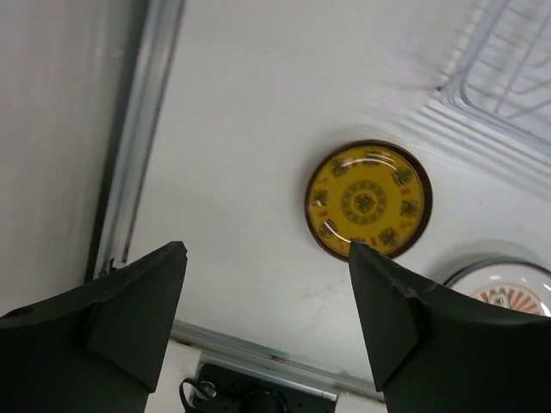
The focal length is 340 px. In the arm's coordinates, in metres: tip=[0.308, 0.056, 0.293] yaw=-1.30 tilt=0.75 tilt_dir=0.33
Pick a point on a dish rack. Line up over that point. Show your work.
Dish rack: pixel (498, 85)
Where the gripper would land: (284, 192)
Gap right in the picture ≈ 0.254 m
Gap up in the picture ≈ 0.127 m
Picture right, in the arm's axes = (cos(yaw), sin(yaw)) = (cos(-1.30), sin(-1.30)) = (0.267, -0.964)
Picture up, in the arm's axes = (-sin(yaw), cos(yaw)) = (0.964, 0.267)
Move = gap right * picture right + gap up * picture up = 0.254 * (0.267, -0.964) + 0.127 * (0.964, 0.267) = (0.190, -0.211) m
Goal = tip + move = (0.308, 0.056) + (0.190, -0.211) = (0.498, -0.155) m
Distance to move = sqrt(0.190^2 + (-0.211)^2) = 0.284 m
Lined up before the move (within 0.02 m)? 0.284 >= 0.02, so no
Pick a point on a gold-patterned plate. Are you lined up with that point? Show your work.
Gold-patterned plate: pixel (368, 193)
Where the gripper would land: (284, 192)
Gap right in the picture ≈ 0.102 m
Gap up in the picture ≈ 0.000 m
Picture right, in the arm's axes = (cos(yaw), sin(yaw)) = (cos(-1.30), sin(-1.30)) = (0.267, -0.964)
Picture up, in the arm's axes = (-sin(yaw), cos(yaw)) = (0.964, 0.267)
Move = gap right * picture right + gap up * picture up = 0.102 * (0.267, -0.964) + 0.000 * (0.964, 0.267) = (0.027, -0.098) m
Goal = tip + move = (0.308, 0.056) + (0.027, -0.098) = (0.335, -0.042) m
Distance to move = sqrt(0.027^2 + (-0.098)^2) = 0.102 m
Lined up (within 0.02 m)? 0.102 >= 0.02, so no
